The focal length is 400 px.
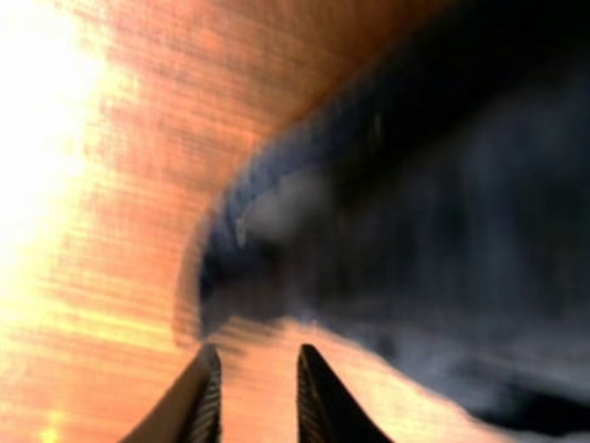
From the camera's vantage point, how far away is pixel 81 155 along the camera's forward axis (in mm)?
70

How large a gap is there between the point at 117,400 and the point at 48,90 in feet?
0.371

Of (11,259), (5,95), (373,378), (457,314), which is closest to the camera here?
(5,95)

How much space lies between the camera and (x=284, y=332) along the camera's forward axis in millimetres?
125

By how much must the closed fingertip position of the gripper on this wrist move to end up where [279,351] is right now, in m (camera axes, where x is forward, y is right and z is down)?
(0.036, 0.004, 0.008)

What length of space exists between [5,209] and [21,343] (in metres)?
0.052

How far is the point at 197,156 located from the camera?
0.238 ft

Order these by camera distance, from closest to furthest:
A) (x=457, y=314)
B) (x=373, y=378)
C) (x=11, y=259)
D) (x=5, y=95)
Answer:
(x=5, y=95) < (x=11, y=259) < (x=457, y=314) < (x=373, y=378)

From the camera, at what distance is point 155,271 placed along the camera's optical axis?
0.092 meters

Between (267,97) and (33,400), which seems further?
(33,400)

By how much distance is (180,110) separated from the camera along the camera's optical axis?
66mm

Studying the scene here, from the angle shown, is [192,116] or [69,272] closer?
[192,116]

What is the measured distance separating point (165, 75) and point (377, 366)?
11.9cm

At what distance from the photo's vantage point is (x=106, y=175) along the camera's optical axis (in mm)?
73

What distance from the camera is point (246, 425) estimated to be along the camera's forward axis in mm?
154

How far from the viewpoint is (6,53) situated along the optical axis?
0.057 meters

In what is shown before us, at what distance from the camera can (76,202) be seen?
7.7cm

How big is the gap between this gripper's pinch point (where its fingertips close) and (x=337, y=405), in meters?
0.033

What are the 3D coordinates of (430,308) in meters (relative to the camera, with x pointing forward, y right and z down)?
(0.117, 0.039, 0.025)

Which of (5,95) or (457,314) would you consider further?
(457,314)

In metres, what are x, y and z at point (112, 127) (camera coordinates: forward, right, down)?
(0.067, -0.032, -0.016)

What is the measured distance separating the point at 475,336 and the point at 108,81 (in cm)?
11.9

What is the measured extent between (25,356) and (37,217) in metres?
0.059

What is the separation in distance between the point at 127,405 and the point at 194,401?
0.092 meters

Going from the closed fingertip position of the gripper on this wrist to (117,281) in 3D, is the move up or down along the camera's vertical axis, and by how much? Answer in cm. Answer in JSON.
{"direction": "up", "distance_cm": 1.9}

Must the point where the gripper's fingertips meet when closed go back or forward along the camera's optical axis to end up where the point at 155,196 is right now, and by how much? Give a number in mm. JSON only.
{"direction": "back", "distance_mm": 17}

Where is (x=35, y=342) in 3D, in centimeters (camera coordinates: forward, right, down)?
(10.7, -7.4, 3.5)
